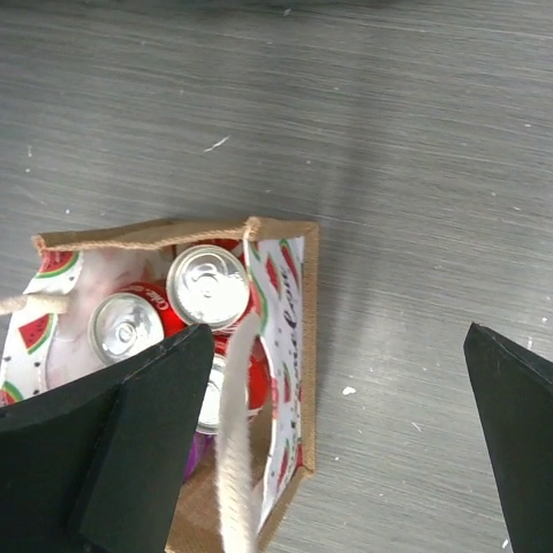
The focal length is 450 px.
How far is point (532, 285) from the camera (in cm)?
35.8
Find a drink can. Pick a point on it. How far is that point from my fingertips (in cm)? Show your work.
Where the fingertips would meet: at (337, 335), depth: about 14.9 cm
Drink can: at (136, 316), depth: about 29.0 cm
Forward = object depth - fingertip depth = 29.0 - 14.9 = 14.1 cm
Right of the fingertips: about -13.2 cm
Down from the fingertips: about 0.5 cm
Distance = sqrt(forward^2 + right^2 + down^2) = sqrt(14.1^2 + (-13.2)^2 + 0.5^2) = 19.3 cm
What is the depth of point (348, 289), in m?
0.38
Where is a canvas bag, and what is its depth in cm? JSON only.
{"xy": [282, 248], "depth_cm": 32.0}
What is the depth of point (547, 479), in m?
0.09
